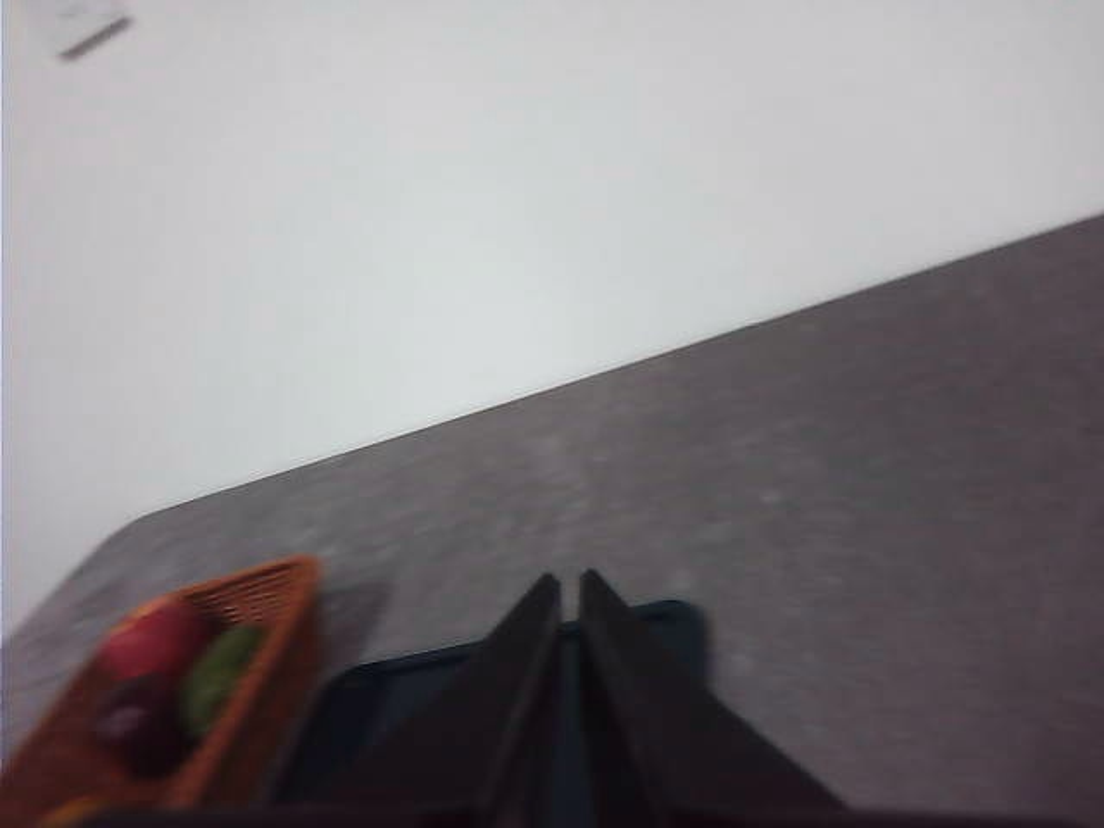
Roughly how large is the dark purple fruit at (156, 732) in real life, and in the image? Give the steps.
True span ≈ 6.2 cm
Edge pixels: (113, 691), (182, 756)
Span in the image = √((182 − 113)² + (756 − 691)²) = 95 px
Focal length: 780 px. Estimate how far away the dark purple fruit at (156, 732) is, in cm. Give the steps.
Depth = focal length × true span / span in the image = 780 × 6.2 / 95 = 50.9 cm
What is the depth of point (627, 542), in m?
0.542
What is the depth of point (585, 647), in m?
0.104
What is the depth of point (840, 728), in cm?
35.8
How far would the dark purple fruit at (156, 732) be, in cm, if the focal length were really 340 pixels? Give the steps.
Depth = focal length × true span / span in the image = 340 × 6.2 / 95 = 22.2 cm
